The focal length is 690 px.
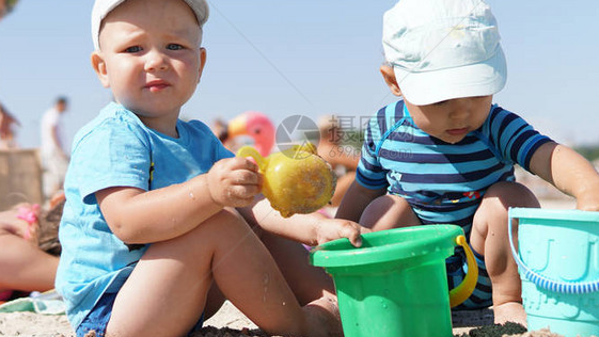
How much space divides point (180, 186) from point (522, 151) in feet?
3.69

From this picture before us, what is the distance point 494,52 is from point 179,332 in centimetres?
133

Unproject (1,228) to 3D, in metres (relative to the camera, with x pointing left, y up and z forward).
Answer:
(1.48, -0.30, 3.55)

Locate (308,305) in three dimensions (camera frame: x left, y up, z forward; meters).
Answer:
(-0.03, -0.45, 2.28)

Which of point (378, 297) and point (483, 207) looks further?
point (483, 207)

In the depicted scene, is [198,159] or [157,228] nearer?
[157,228]

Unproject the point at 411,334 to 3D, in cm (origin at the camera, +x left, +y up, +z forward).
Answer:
(-30, -44, 184)

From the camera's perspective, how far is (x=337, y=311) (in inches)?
90.5

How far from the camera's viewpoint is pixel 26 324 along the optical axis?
9.68 ft

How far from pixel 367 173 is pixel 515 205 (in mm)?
616

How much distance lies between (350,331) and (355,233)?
10.9 inches

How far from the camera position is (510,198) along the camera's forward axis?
2245 mm

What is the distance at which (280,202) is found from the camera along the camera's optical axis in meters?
1.82

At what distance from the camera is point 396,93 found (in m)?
2.48

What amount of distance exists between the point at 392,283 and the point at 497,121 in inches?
33.6

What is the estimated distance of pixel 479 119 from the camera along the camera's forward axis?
7.50 ft

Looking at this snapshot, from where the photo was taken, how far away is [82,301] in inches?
86.4

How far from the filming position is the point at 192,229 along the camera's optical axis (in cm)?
200

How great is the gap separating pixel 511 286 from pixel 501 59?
0.76 m

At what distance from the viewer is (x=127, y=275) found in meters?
2.14
